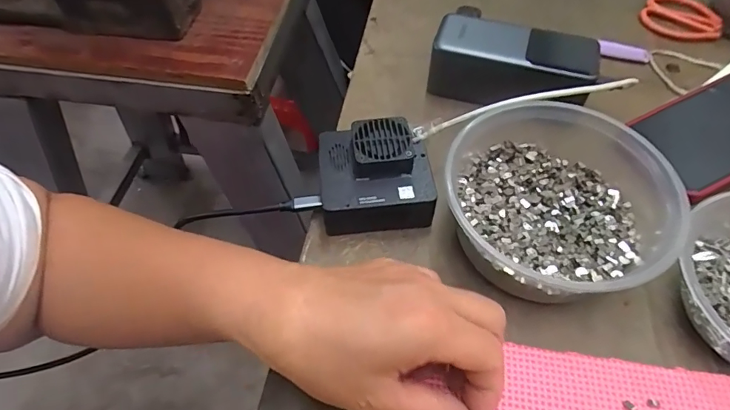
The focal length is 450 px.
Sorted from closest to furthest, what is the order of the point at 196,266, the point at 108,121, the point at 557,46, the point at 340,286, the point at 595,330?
the point at 340,286, the point at 196,266, the point at 595,330, the point at 557,46, the point at 108,121

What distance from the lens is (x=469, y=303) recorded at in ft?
0.722

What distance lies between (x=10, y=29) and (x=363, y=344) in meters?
0.590

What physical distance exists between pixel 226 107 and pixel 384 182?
279 mm

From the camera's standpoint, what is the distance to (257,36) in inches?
20.43

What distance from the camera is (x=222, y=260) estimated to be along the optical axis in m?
0.246

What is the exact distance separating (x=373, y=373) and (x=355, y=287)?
0.128ft

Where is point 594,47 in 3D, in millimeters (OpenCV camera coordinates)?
(190, -130, 376)

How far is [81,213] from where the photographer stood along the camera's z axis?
0.291 metres

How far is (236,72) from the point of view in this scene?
1.585 feet

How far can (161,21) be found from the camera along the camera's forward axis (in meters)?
0.486

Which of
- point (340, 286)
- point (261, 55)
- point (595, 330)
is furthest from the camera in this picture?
point (261, 55)

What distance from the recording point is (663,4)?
0.476m

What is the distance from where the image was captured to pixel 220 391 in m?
0.914

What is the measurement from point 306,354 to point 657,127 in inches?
13.47

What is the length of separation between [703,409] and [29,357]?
1.079 m

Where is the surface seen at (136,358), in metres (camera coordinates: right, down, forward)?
(-0.487, 0.327, 0.967)

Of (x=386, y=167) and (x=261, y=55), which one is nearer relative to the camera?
(x=386, y=167)

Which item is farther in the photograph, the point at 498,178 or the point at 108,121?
the point at 108,121

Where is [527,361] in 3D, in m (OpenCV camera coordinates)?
(0.092, 0.088, 0.256)

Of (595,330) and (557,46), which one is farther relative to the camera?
(557,46)

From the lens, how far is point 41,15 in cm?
51.6

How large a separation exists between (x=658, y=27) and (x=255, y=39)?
1.404 feet
